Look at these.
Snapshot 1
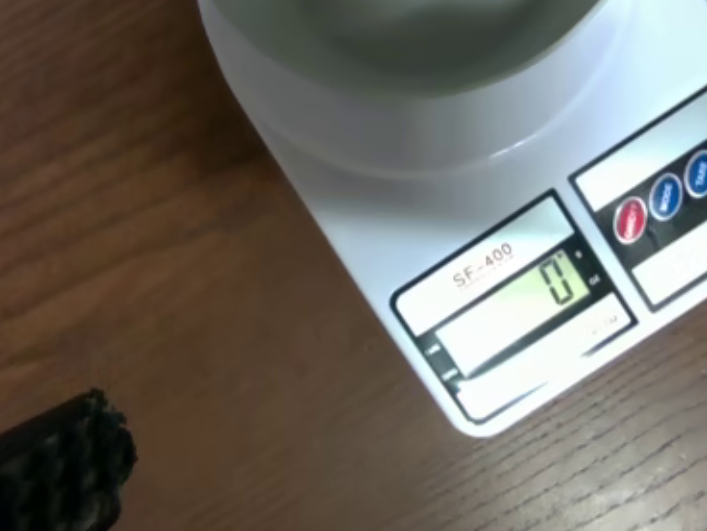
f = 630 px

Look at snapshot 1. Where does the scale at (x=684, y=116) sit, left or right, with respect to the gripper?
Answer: The answer is right.
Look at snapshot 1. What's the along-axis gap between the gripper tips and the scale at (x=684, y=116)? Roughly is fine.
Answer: About 13 centimeters along the axis.
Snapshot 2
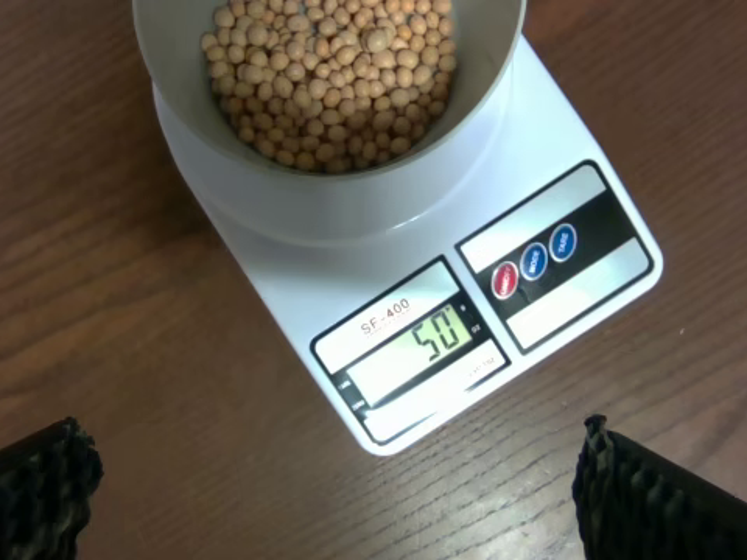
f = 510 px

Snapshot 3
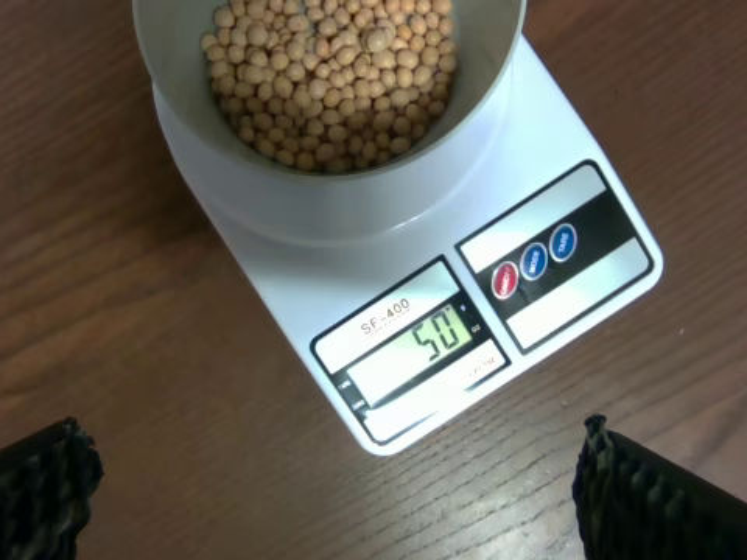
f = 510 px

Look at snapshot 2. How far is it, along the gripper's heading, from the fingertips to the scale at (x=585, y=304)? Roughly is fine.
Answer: I'd say 12 centimeters.
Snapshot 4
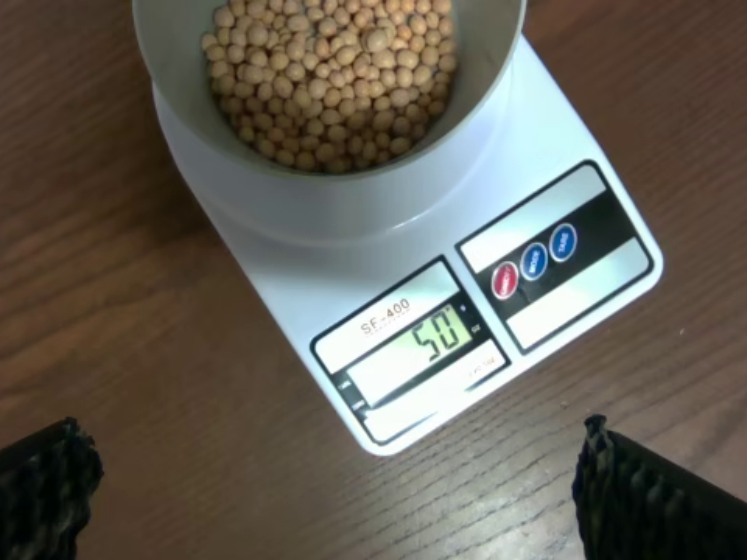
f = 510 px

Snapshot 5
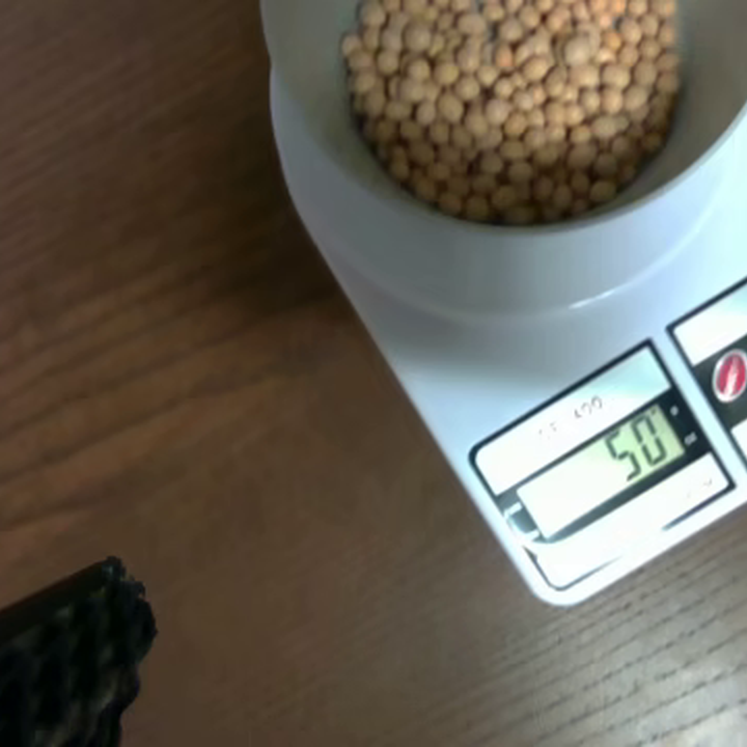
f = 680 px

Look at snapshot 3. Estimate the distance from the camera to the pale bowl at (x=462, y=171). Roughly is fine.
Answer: Roughly 19 centimeters.
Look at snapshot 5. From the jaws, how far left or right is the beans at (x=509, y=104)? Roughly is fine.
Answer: Close to 1 centimeter right.
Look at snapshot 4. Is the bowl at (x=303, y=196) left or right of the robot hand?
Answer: Should be left.
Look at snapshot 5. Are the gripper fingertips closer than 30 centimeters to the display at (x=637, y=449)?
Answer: Yes.
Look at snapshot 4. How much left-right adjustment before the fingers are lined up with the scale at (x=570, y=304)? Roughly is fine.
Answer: Something like 10 centimeters right.
